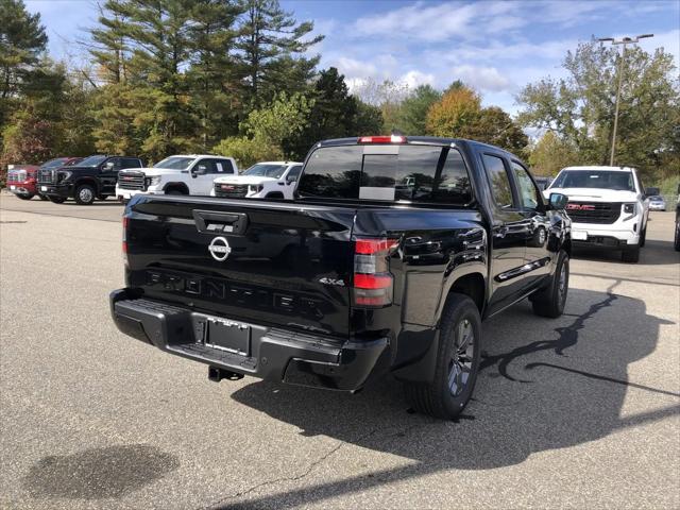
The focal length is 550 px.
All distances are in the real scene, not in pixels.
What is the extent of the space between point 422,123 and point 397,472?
237 ft

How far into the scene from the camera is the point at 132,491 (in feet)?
8.92

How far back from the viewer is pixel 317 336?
9.48ft

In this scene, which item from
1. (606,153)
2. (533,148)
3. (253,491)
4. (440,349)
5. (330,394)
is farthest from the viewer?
(533,148)

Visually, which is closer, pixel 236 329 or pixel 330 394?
pixel 236 329

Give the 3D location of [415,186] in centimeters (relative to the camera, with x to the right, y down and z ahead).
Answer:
(59, -53, 424)

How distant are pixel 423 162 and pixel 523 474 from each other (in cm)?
230

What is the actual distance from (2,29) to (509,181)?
45327 mm

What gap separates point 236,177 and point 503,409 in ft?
49.0

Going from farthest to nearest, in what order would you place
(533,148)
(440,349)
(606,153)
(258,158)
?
(533,148) > (606,153) > (258,158) > (440,349)

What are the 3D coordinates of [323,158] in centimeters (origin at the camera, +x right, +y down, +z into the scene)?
(-14, -82, 470)

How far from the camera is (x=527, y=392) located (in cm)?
411

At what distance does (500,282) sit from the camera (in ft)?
14.4

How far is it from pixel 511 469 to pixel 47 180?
21.8 meters

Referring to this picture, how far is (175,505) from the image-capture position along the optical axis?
2623mm

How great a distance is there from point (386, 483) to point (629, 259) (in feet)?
34.0

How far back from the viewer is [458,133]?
205ft

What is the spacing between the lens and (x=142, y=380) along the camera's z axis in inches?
162

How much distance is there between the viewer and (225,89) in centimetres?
4134

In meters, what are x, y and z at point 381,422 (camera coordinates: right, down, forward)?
(0.27, 1.09, 3.57)

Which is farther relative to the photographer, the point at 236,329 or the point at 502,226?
the point at 502,226

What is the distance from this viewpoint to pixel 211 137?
41.0 m

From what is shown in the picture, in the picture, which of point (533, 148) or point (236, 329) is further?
point (533, 148)
